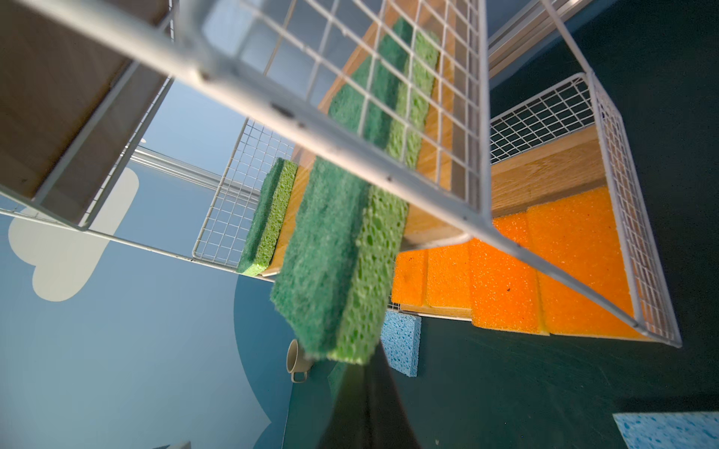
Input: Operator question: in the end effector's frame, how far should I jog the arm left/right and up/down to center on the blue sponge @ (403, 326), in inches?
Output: right by 2.6 in; down by 9.3 in
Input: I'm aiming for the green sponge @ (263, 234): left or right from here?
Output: left
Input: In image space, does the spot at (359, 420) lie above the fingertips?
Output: no
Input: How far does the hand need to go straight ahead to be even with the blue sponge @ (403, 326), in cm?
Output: 21.6 cm
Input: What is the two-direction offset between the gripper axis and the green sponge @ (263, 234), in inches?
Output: left by 3.9 in; down by 1.7 in
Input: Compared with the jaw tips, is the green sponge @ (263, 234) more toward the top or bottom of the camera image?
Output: top
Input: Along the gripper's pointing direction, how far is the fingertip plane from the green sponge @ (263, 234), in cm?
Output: 15.4 cm
